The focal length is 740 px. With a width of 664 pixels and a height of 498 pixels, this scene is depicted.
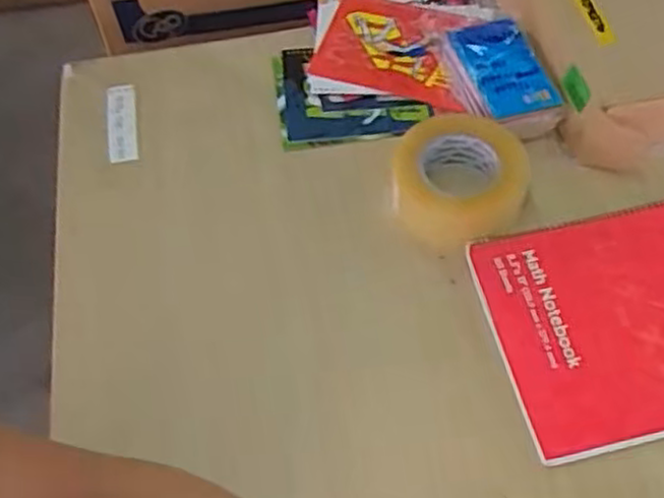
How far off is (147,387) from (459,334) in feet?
1.104

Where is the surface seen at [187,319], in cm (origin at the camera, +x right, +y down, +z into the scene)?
(-15.8, 7.7, 81.5)

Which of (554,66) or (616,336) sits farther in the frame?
(554,66)

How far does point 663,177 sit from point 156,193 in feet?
1.801

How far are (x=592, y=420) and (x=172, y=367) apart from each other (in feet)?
1.408

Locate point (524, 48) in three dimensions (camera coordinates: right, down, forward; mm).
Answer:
(215, -225, 829)

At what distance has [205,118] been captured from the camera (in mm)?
863

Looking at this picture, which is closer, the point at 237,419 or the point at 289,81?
the point at 237,419

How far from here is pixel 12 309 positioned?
6.128 ft

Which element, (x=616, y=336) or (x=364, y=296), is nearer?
(x=616, y=336)

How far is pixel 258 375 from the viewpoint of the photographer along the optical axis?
0.782m

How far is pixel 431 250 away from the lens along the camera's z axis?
2.417ft

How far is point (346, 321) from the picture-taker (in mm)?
767

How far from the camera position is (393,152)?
802mm

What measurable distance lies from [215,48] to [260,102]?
13.4 centimetres

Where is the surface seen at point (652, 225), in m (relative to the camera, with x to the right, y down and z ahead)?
(0.318, -0.024, 0.734)

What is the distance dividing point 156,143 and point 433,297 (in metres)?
0.361

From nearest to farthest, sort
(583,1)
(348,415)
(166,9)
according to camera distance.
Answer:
(348,415)
(583,1)
(166,9)

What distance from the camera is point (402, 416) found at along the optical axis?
2.350 ft

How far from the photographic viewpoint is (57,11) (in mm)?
2590

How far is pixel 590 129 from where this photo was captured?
0.759 meters

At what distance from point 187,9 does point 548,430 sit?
75.8 centimetres

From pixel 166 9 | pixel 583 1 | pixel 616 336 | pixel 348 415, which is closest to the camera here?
pixel 616 336
